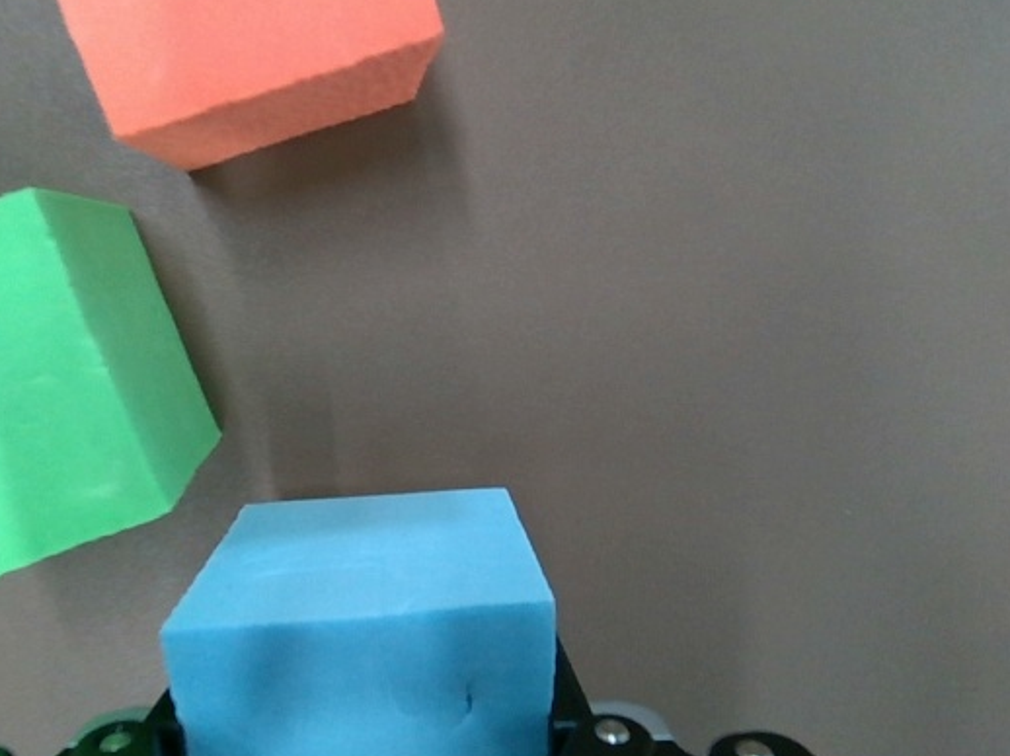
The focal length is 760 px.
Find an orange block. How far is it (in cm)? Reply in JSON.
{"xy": [234, 34], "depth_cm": 12.6}
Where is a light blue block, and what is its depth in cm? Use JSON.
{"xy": [359, 643], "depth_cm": 11.4}
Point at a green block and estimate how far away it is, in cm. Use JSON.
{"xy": [4, 408], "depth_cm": 13.0}
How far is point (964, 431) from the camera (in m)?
0.219
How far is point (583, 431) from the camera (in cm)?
20.6
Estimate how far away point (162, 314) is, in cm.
18.1
